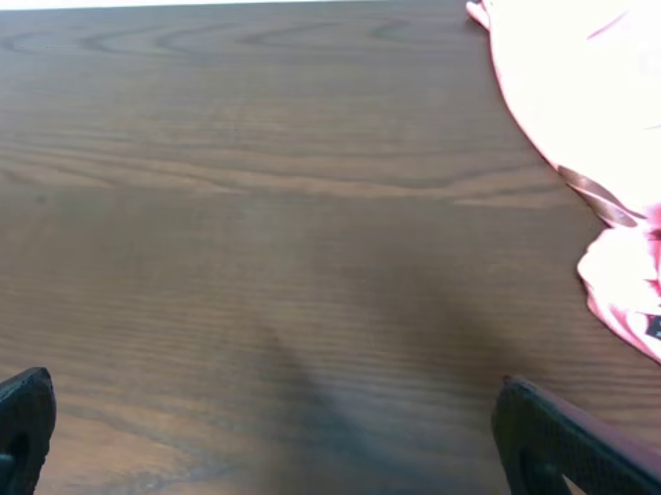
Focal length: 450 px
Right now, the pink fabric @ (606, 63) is 432 millimeters from the gripper tips.
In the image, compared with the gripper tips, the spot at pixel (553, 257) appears higher.
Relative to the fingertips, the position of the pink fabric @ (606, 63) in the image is higher.
